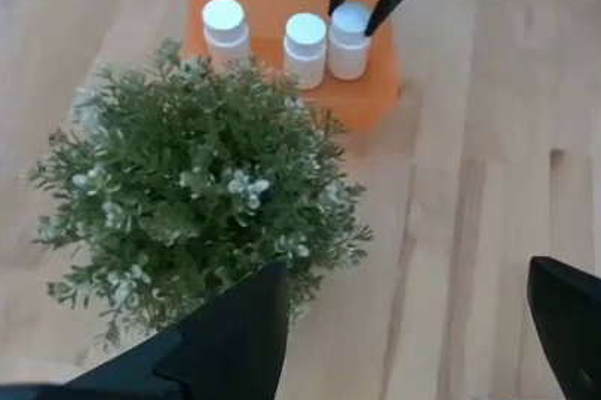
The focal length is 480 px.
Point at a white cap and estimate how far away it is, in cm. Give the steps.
Pixel: (224, 15)
Edge pixels: (203, 25), (244, 17)
Size in pixels = √((244 - 203)² + (25 - 17)²) = 42 px
Physical size ≈ 3.6 cm
Distance from the camera = focal length · physical size / size in pixels = 480 · 3.6 / 42 = 41.1 cm
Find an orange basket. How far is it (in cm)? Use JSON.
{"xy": [359, 101], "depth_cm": 44.2}
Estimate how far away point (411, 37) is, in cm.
53.0
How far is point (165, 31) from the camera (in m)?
0.491
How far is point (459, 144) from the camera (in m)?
0.488
